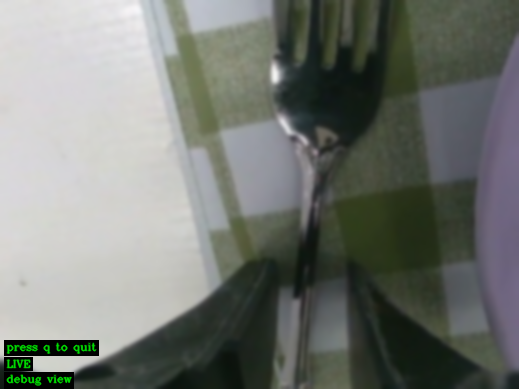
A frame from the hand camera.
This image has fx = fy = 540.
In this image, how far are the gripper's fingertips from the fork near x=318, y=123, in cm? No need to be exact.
Distance is 4cm.
